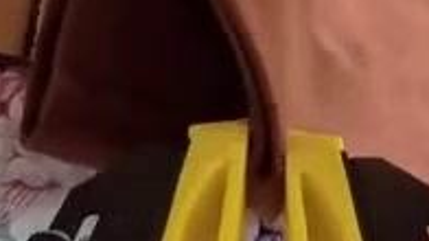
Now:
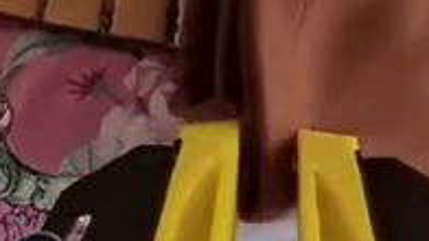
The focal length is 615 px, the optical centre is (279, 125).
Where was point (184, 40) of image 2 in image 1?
[37, 55]
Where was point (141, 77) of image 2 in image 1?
[3, 85]
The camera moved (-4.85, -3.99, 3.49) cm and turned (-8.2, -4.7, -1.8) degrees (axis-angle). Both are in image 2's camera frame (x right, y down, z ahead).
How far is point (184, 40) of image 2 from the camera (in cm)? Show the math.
Same point in image 1: (37, 55)
Lens distortion: too large to triangulate
Depth by eye ≈ 22.4 cm
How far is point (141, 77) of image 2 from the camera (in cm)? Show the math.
Same point in image 1: (3, 85)
Lens distortion: too large to triangulate
Depth by eye ≈ 22.3 cm
